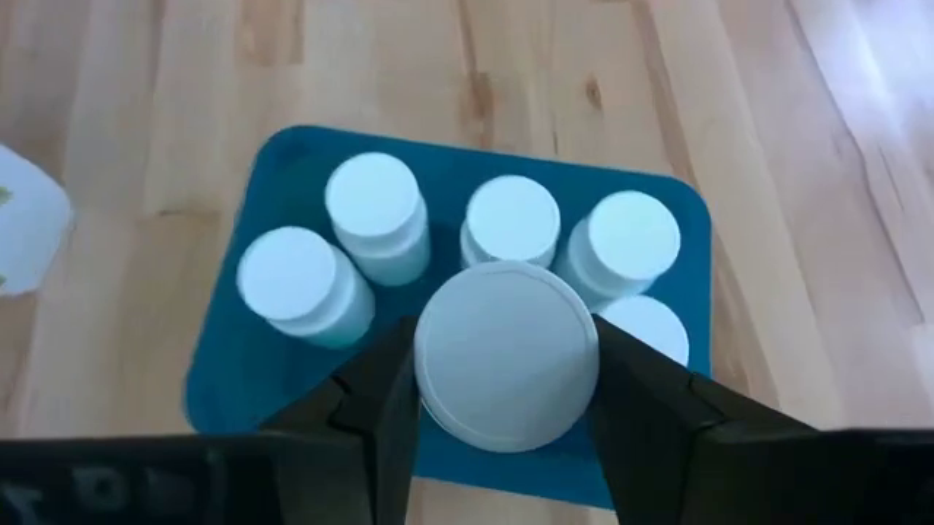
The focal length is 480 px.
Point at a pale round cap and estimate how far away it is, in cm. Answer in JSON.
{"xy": [514, 213], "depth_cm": 18.1}
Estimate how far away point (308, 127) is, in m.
0.20
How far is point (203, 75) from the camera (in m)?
0.28
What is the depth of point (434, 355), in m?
0.09
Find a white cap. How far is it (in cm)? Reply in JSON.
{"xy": [507, 352], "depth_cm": 8.9}
